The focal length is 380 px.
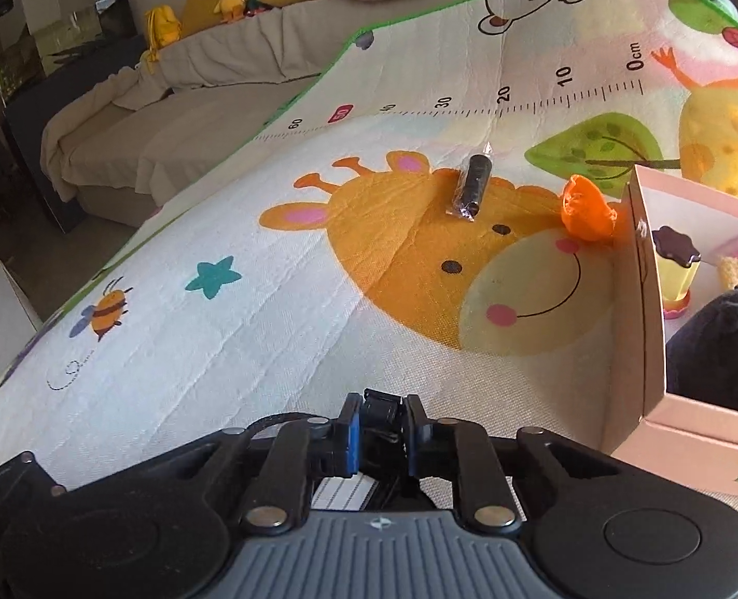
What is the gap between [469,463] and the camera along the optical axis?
0.07 meters

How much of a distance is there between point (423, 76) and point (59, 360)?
2.141 ft

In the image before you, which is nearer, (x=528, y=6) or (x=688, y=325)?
(x=688, y=325)

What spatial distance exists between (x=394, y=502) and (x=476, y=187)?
0.25m

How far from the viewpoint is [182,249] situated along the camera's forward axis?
1.046 ft

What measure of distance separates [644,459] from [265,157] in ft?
2.17

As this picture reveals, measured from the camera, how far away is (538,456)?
72 mm

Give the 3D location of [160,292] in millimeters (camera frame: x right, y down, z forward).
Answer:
(-169, -7, 281)

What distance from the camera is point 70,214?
5.255 feet

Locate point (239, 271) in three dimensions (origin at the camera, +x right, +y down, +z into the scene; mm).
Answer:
(-100, -22, 288)

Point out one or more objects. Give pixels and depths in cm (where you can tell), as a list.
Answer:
- yellow cup toy (679, 272): 18.3 cm
- black plush (733, 345)

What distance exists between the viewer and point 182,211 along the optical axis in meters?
0.59

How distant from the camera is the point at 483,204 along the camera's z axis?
0.31 metres

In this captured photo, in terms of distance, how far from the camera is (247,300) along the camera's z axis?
0.873 feet

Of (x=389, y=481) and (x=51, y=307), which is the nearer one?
(x=389, y=481)

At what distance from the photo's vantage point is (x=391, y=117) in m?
0.53

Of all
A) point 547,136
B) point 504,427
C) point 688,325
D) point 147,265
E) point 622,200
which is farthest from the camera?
point 547,136

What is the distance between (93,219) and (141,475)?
2.19 metres
